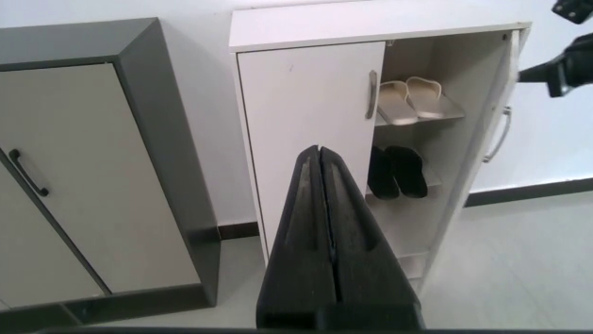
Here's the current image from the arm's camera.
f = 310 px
Query: How much farther than the surface at x=106, y=183 is the surface at x=180, y=275 from the camera, in millimetres?
Result: Around 177 millimeters deeper.
Query: What's the distance from my viewpoint to the surface at x=91, y=25, in millimetres?
Result: 586 millimeters.
Query: Depth estimate for the surface at x=179, y=310, please. In millimetres, please.
Result: The surface at x=179, y=310 sits about 813 millimeters away.
Query: Which is closest to the camera between the surface at x=149, y=21 and the surface at x=363, y=31?
Result: I'd say the surface at x=363, y=31.
Query: Less than 400 millimeters from the camera: is that where the surface at x=260, y=212 is? Answer yes or no.
Result: No.
